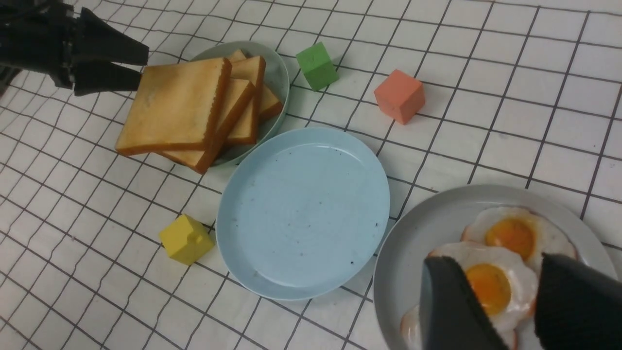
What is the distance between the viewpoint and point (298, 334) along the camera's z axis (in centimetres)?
40.9

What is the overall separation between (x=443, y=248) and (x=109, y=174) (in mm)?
446

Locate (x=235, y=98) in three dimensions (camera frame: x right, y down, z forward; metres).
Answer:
(-0.094, -0.094, 0.493)

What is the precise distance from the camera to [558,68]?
1.440 ft

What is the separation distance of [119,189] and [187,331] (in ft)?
0.74

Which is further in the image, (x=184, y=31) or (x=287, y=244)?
(x=184, y=31)

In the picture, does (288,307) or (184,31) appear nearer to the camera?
(288,307)

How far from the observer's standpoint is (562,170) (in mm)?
394

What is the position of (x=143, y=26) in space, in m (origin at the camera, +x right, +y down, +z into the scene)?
(-0.287, -0.252, 0.716)

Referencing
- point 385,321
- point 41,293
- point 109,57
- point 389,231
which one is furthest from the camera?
point 41,293

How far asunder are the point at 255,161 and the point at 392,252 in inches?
7.48

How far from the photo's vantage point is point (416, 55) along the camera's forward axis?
0.51 m

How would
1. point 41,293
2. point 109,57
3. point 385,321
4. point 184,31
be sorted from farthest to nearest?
point 184,31, point 41,293, point 109,57, point 385,321

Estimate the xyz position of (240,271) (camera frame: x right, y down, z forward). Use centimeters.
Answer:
(-8.1, 8.9, 44.7)

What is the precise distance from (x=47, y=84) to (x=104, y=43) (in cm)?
34.3

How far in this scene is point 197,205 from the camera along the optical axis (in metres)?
0.52

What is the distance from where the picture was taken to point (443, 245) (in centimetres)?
38.1

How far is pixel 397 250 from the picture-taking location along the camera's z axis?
40.6 cm

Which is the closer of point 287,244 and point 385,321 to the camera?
point 385,321

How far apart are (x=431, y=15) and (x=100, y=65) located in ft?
1.25

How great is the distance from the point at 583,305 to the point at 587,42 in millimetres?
434

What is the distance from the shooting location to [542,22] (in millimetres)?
468

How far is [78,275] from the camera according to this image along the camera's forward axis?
1.736ft
